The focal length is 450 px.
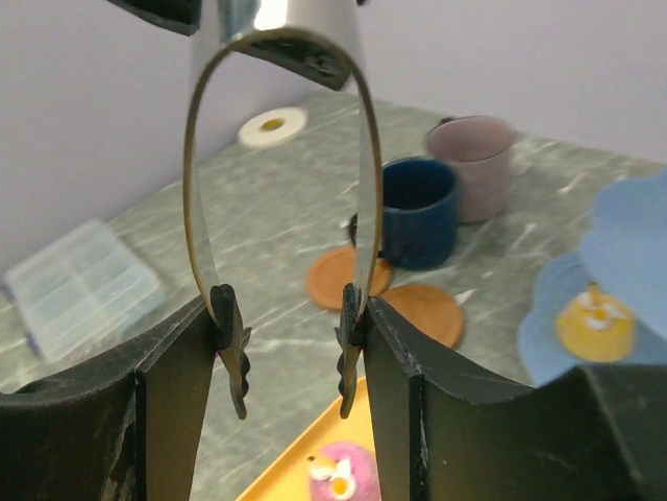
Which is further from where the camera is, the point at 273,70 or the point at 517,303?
the point at 273,70

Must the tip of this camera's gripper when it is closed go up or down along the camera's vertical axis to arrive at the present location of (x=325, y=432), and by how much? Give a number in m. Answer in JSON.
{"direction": "down", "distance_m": 0.128}

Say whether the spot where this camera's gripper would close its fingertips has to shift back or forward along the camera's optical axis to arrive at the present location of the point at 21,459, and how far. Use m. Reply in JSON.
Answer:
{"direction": "back", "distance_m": 0.099}

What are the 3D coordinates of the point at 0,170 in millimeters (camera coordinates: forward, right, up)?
(576, -446, 107)

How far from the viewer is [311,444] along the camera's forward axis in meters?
0.359

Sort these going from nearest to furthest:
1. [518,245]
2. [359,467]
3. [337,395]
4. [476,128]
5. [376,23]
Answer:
1. [359,467]
2. [337,395]
3. [518,245]
4. [476,128]
5. [376,23]

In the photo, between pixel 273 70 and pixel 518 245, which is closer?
pixel 518 245

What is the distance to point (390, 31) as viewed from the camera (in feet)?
2.299

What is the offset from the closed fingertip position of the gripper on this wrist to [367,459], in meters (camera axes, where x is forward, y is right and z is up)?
(0.173, 0.037, -0.130)

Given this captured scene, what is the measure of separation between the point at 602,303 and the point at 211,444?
33.9 cm

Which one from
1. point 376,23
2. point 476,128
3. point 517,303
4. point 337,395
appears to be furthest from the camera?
point 376,23

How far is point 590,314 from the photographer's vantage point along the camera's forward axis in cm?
35.7

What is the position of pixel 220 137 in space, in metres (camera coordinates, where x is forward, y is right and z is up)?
(0.791, -0.202, 0.200)

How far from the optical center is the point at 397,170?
0.483 meters

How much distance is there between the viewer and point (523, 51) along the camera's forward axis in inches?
22.40

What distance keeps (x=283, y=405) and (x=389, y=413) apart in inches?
12.66

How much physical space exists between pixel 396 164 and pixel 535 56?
0.248 metres

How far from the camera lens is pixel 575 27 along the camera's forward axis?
20.27 inches

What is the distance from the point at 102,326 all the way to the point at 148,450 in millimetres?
442

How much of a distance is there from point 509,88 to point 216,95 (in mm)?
459

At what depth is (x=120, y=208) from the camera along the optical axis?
27.99 inches

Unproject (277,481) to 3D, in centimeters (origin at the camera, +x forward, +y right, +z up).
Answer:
(34.2, -4.3, -17.6)

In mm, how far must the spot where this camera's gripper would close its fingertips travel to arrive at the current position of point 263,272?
380

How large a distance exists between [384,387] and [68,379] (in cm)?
6.2

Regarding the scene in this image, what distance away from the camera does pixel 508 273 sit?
45.2 cm

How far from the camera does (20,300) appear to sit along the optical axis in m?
0.512

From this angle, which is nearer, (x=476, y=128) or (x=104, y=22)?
(x=476, y=128)
